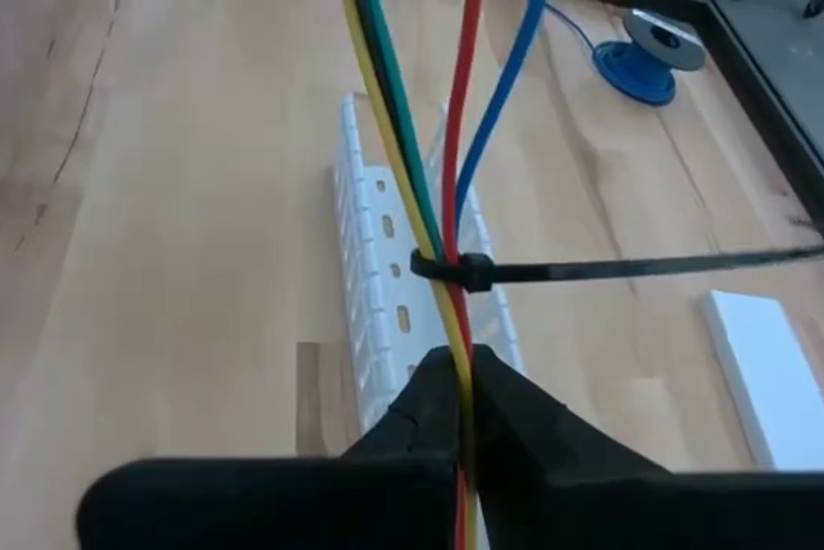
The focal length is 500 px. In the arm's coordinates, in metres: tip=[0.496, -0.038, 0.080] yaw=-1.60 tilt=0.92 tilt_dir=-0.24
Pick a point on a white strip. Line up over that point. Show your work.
White strip: pixel (785, 414)
Spot straight below the gripper: (379, 443)
Error right in the image ≈ 0.192 m
Error up in the image ≈ 0.022 m
Image right, in the arm's axes = (cos(yaw), sin(yaw)) = (cos(-1.60), sin(-1.60)) = (-0.029, -1.000)
Image up, in the arm's axes = (-sin(yaw), cos(yaw)) = (1.000, -0.029)
Move = error right * image right + error up * image up = 0.192 * (-0.029, -1.000) + 0.022 * (1.000, -0.029) = (0.016, -0.193) m
Goal = tip + move = (0.496, -0.038) + (0.016, -0.193) = (0.512, -0.231) m
Length of the move = sqrt(0.016^2 + (-0.193)^2) = 0.194 m
Already lined up (within 0.02 m)? 0.194 >= 0.02, so no
